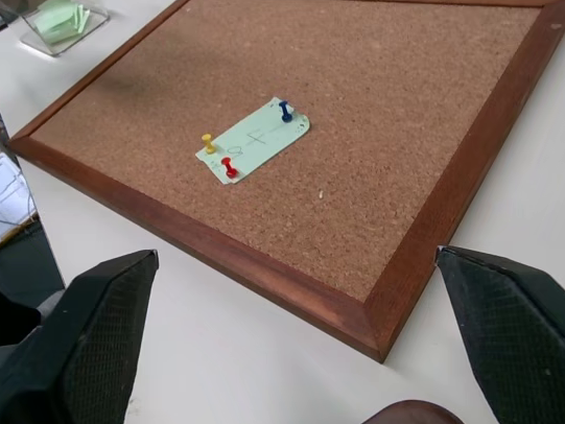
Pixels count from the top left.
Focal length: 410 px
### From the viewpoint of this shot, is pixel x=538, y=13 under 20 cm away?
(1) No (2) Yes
(1)

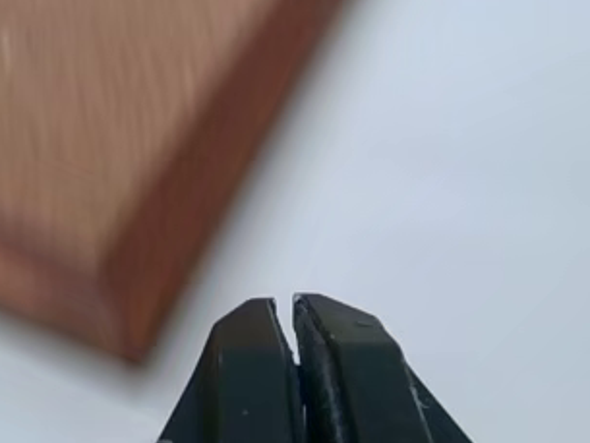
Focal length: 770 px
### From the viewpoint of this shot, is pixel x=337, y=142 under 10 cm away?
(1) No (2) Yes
(1)

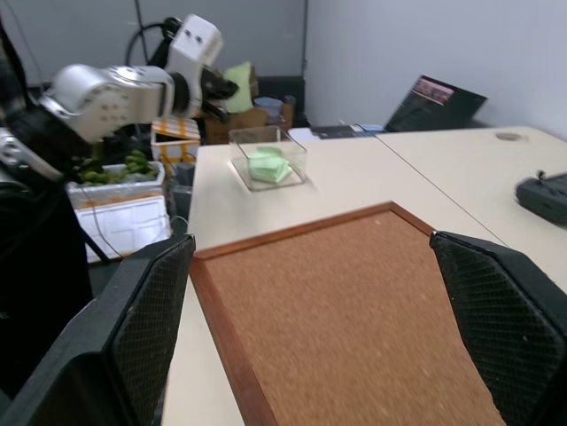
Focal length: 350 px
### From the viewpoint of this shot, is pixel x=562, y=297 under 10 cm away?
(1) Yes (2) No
(1)

